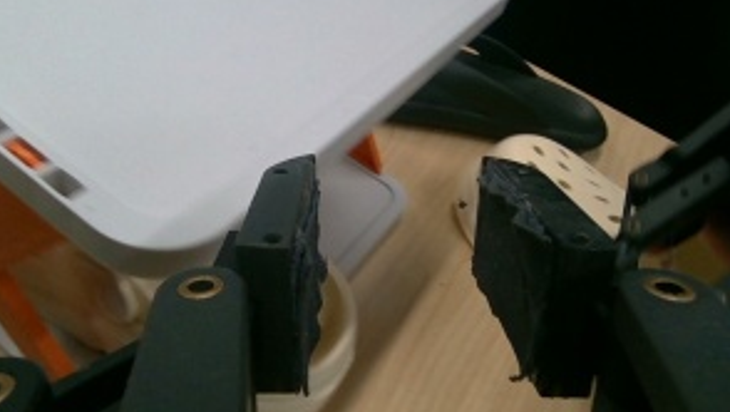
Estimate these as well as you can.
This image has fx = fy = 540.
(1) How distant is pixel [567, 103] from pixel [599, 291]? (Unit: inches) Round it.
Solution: 18 in
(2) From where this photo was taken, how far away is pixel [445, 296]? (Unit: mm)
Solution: 347 mm
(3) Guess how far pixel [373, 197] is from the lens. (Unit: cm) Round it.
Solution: 37 cm
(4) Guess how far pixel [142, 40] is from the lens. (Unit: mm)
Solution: 168 mm
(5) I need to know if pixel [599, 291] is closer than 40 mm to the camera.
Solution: No
